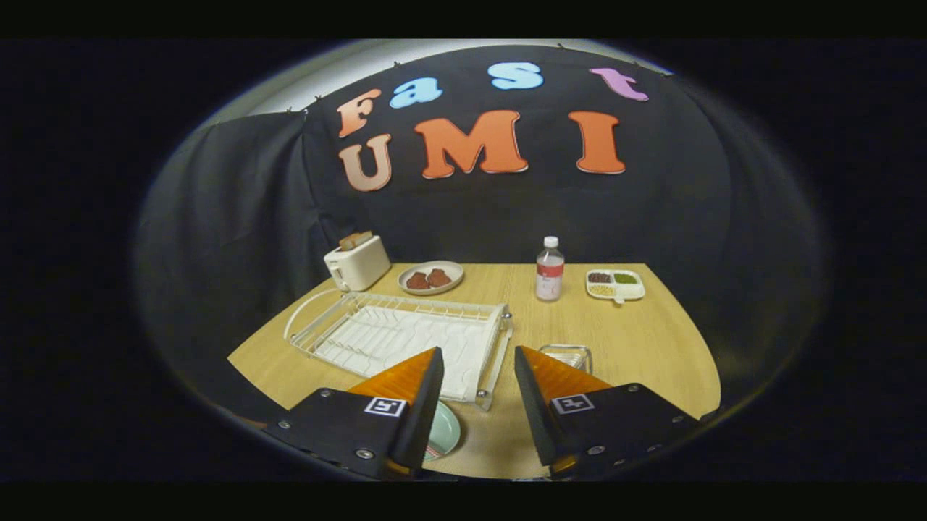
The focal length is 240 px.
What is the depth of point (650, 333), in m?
0.379
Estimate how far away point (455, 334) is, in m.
0.476
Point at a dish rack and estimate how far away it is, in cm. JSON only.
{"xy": [374, 330], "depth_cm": 52.0}
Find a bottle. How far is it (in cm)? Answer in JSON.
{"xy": [552, 259], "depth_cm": 50.1}
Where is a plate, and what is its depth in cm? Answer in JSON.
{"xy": [452, 268], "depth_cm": 77.1}
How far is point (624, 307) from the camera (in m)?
0.477
